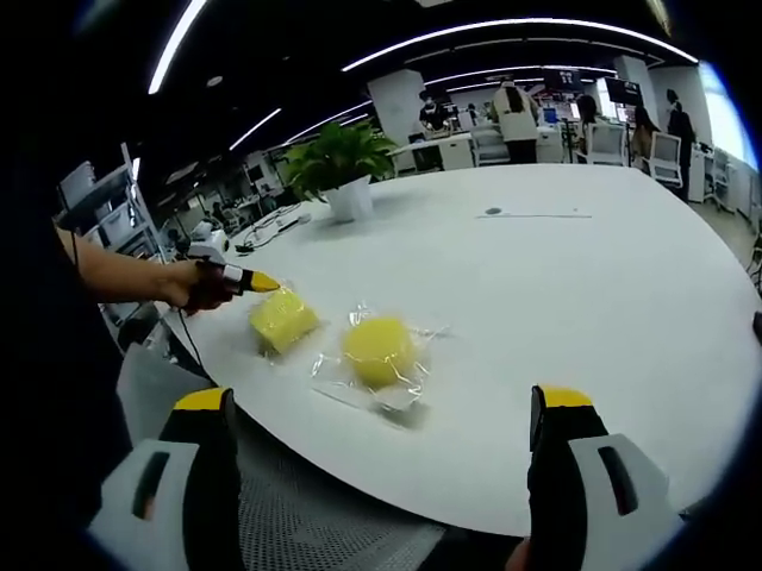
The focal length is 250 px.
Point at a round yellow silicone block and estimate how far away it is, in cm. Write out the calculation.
Pixel: (379, 350)
Opposite edges: (353, 366), (409, 335)
Apparent size = √((409 - 353)² + (366 - 335)²) = 64 px
Actual size ≈ 7.0 cm
Depth = focal length × actual size / apparent size = 250 × 7.0 / 64 = 27.3 cm
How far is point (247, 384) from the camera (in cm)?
32.0
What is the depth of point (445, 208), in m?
0.68
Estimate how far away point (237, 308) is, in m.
0.56
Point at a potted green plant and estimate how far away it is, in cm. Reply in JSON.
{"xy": [331, 169], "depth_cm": 69.6}
